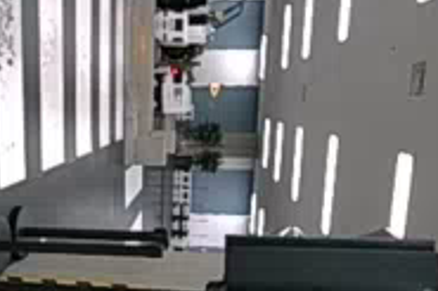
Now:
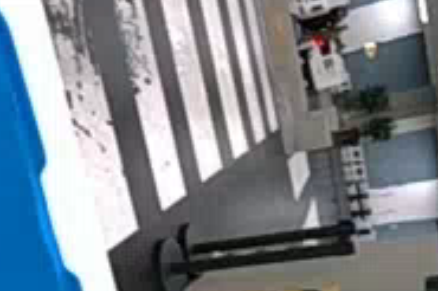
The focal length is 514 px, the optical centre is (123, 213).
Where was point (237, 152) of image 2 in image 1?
[81, 151]
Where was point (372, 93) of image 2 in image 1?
[209, 128]
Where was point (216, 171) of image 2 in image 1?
[57, 164]
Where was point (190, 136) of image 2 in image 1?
[40, 124]
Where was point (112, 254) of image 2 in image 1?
out of view
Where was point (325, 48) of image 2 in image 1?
[178, 77]
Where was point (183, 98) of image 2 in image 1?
[41, 87]
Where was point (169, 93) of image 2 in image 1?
[28, 79]
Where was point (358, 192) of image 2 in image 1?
[181, 214]
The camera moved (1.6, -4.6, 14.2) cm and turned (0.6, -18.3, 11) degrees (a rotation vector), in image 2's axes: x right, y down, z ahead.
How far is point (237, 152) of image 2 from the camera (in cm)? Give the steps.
In image 1: (81, 151)
Lens distortion: small
Corrected for the turn = (81, 151) rotated by (-0.6, 18.3, -11) degrees = (236, 148)
Parallax in y = 148 - 152 = -4 px, too small to triangulate
Depth ≈ 425.9 cm
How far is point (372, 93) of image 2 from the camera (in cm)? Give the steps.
In image 1: (209, 128)
Lens distortion: small
Corrected for the turn = (209, 128) rotated by (-0.6, 18.3, -11) degrees = (372, 91)
Parallax in y = 91 - 93 = -2 px, too small to triangulate
Depth ≈ 1187.6 cm
